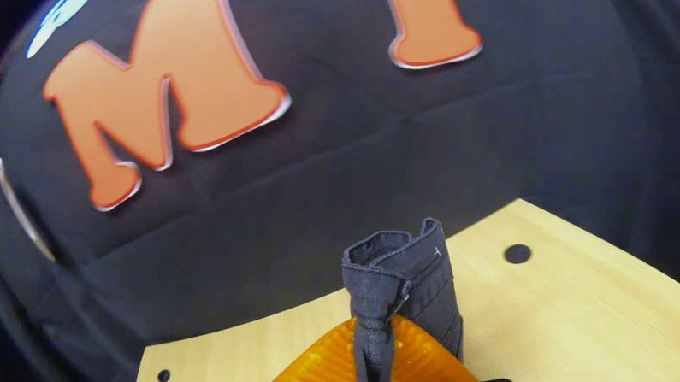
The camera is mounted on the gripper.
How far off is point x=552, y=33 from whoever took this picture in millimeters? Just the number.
351

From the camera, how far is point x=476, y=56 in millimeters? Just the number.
382

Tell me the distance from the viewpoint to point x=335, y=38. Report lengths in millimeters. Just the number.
342

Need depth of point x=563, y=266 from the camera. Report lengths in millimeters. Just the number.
325

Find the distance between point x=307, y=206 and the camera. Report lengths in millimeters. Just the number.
442

